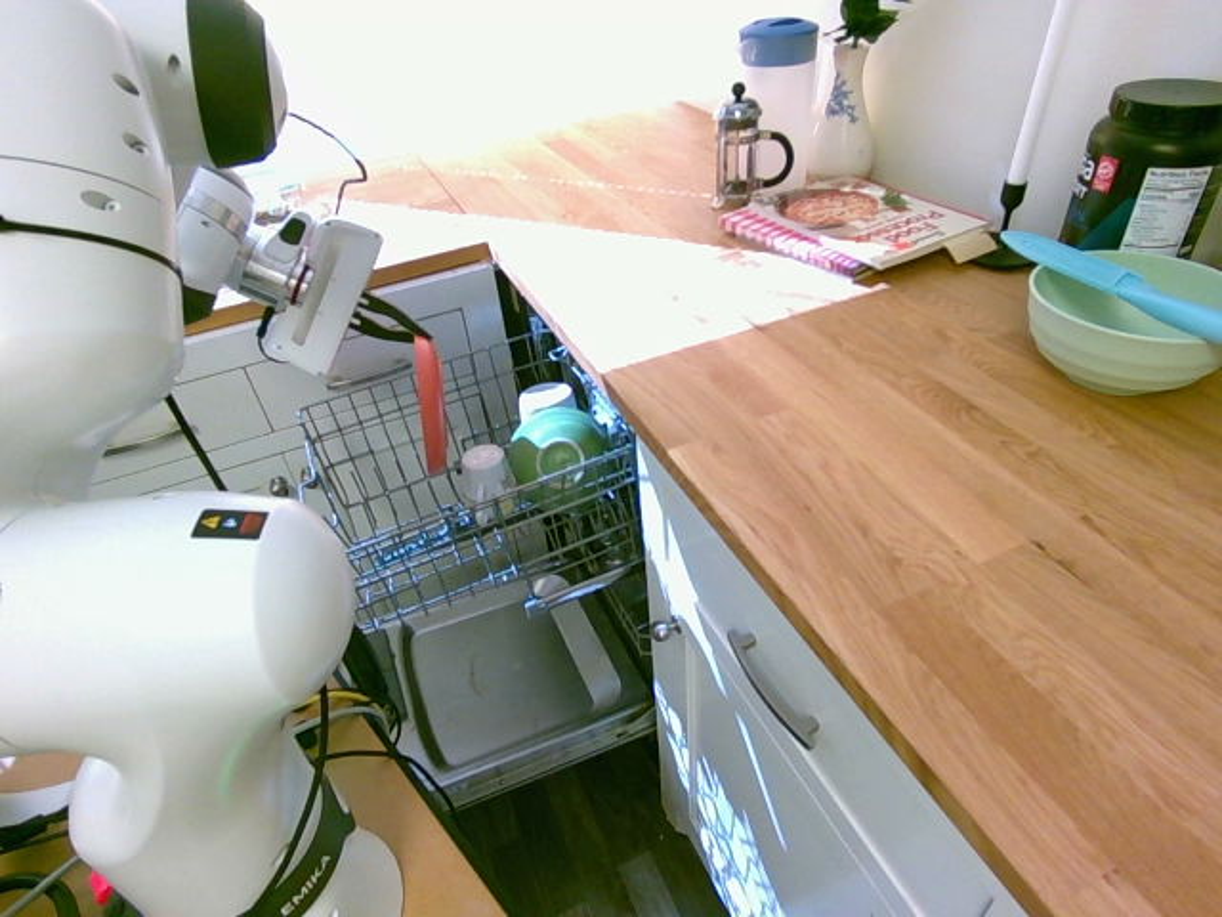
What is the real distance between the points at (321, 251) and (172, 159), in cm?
29.0
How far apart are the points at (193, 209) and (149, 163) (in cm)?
18.3
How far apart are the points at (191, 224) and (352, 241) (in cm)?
18.1
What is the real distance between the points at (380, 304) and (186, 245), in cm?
23.2
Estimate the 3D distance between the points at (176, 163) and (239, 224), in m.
0.19
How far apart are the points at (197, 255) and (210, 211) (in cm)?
4.8
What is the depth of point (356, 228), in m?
0.89
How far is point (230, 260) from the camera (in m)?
0.80
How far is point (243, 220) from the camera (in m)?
0.80
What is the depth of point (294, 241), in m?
0.87
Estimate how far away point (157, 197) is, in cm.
61.9
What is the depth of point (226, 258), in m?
0.79
